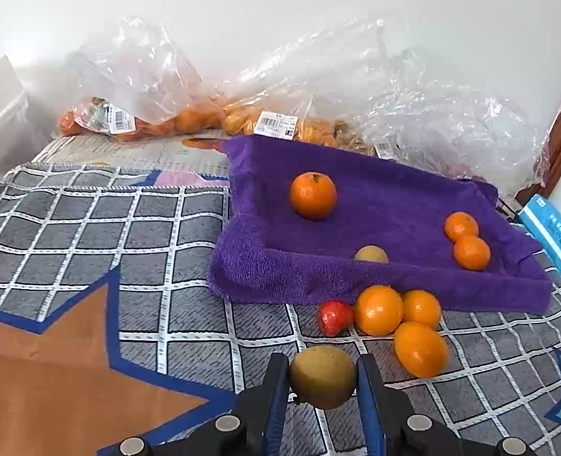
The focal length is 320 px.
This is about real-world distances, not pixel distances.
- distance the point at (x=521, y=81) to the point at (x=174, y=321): 733 millimetres
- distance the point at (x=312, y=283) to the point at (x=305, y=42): 350 millimetres
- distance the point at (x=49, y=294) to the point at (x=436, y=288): 278 millimetres
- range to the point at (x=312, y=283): 200 millimetres
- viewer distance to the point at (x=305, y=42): 387 millimetres
